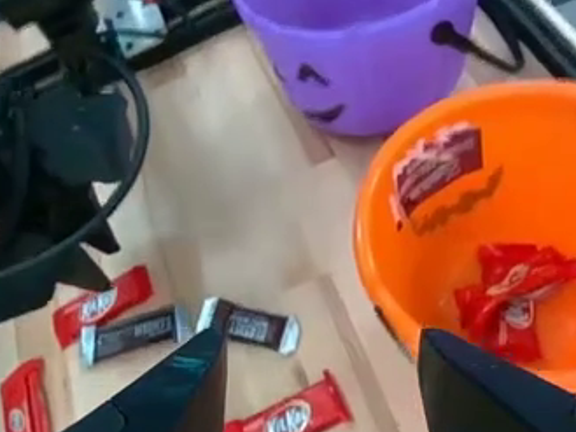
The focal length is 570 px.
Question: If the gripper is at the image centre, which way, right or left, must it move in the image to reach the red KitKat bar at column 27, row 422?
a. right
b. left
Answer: b

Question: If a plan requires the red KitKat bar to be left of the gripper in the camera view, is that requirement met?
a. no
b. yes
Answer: b

